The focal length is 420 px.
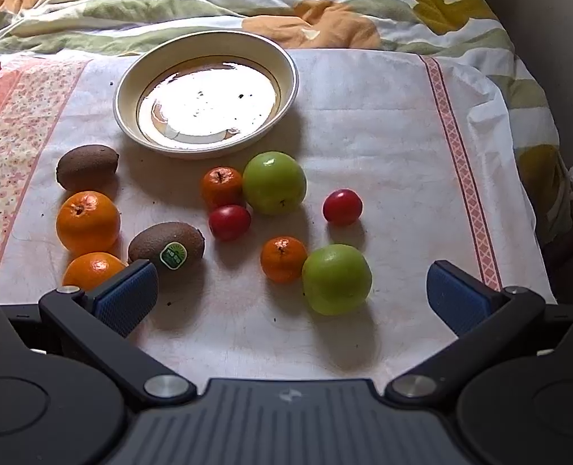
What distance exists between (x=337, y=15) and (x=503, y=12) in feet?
2.223

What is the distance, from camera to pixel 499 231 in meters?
0.353

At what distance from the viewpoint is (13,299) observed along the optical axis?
1.076ft

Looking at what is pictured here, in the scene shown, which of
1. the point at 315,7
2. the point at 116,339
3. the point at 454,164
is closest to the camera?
the point at 116,339

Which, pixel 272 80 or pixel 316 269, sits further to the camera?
pixel 272 80

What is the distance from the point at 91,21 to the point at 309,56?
673mm

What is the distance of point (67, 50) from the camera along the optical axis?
0.822 metres

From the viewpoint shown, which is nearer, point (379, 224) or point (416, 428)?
point (416, 428)

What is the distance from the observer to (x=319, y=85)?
45.9cm

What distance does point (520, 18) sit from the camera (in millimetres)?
970

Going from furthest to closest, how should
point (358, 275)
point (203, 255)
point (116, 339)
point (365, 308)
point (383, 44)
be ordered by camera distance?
point (383, 44), point (203, 255), point (365, 308), point (358, 275), point (116, 339)

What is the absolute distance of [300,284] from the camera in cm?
34.0

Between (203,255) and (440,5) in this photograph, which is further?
(440,5)

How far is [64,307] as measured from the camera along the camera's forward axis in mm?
82

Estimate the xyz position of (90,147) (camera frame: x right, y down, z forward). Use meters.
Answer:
(-0.192, -0.078, 0.375)

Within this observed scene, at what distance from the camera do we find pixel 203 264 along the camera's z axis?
0.350 m

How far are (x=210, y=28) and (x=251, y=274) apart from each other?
0.637 metres

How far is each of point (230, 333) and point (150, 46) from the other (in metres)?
0.705

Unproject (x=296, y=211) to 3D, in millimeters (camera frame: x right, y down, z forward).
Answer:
(9, -19, 375)

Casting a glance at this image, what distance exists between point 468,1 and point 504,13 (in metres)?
0.394

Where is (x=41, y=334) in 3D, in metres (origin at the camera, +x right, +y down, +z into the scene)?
(-0.055, 0.025, 0.082)

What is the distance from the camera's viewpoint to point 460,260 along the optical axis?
0.345 m

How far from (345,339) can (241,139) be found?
19.4cm
